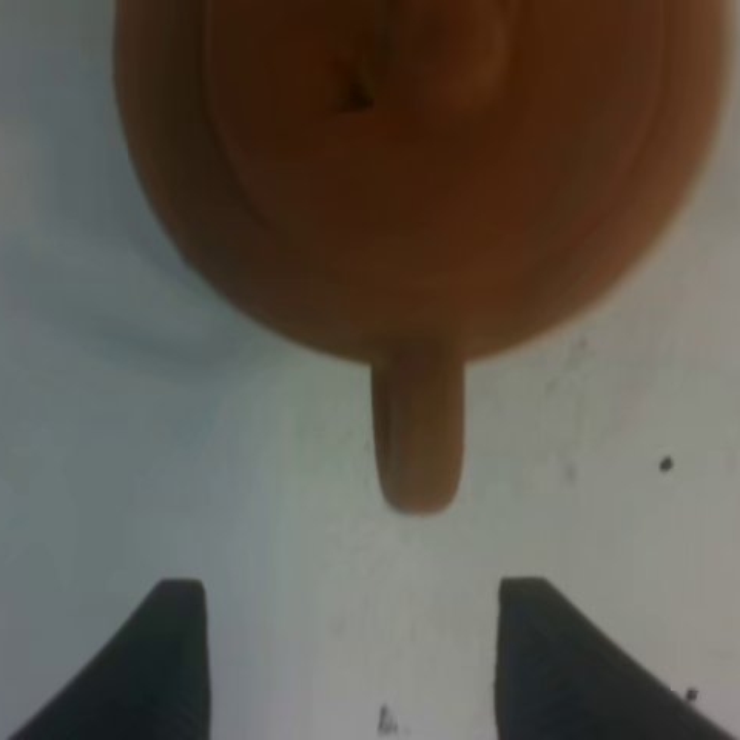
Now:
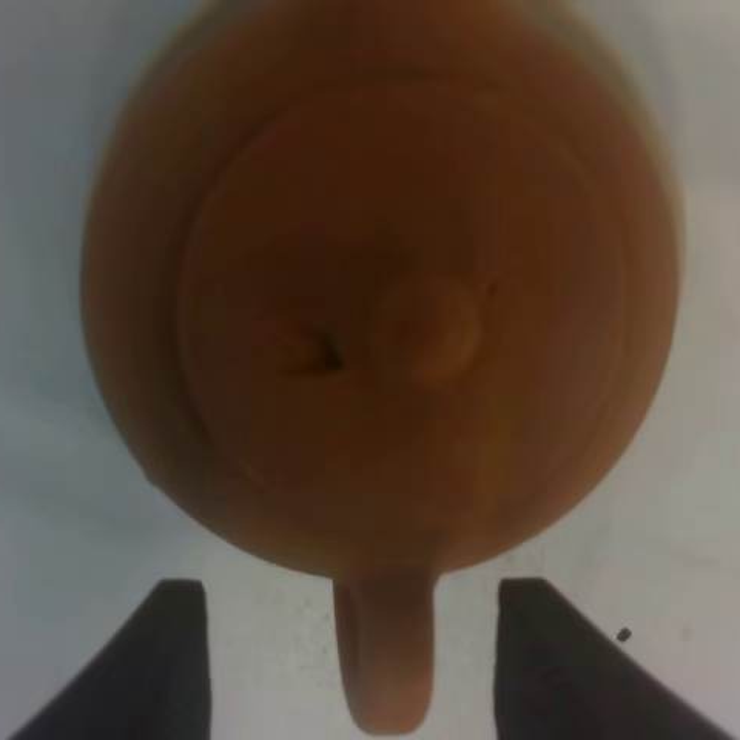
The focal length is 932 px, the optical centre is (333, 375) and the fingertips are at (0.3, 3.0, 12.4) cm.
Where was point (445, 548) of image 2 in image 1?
[474, 315]
